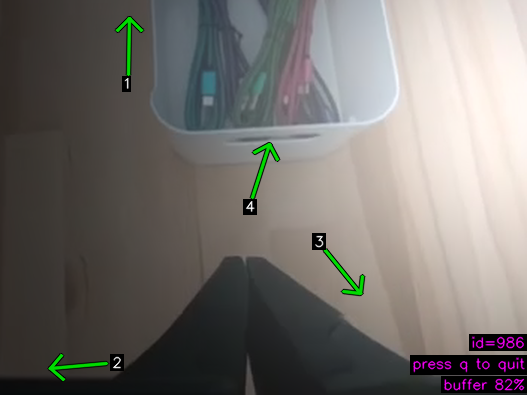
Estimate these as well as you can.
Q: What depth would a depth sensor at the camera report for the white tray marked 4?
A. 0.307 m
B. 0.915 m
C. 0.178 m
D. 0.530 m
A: A
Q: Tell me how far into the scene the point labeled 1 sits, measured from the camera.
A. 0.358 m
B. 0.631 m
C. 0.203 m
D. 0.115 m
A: A
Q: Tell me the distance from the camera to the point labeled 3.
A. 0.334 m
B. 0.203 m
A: A
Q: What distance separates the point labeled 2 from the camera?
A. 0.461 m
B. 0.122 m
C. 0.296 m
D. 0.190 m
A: C
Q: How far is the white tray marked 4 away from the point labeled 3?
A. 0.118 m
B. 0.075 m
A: A
